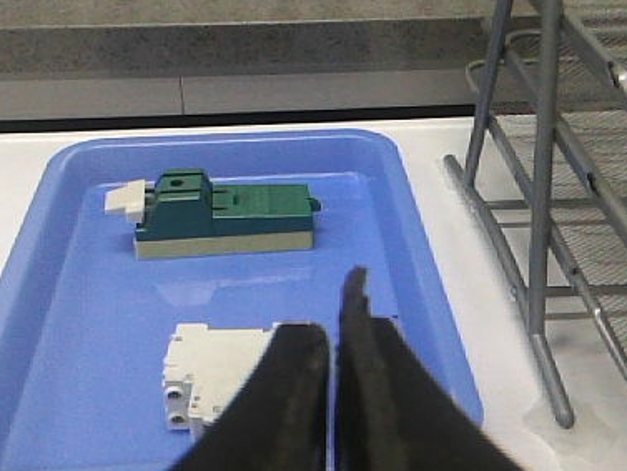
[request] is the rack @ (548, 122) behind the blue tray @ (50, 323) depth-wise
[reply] no
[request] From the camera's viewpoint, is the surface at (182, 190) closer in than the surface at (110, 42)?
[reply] yes
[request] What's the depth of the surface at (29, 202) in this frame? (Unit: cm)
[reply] 61.9 cm
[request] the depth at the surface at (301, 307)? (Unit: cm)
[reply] 51.5 cm
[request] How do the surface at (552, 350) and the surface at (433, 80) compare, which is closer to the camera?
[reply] the surface at (552, 350)
